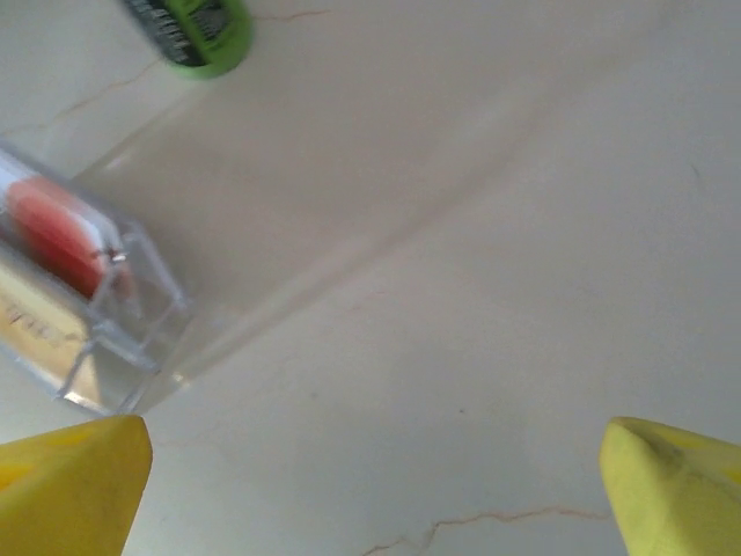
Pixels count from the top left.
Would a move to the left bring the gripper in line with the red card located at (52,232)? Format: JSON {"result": true}
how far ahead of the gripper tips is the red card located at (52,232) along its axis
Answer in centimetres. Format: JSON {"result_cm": 8.2}
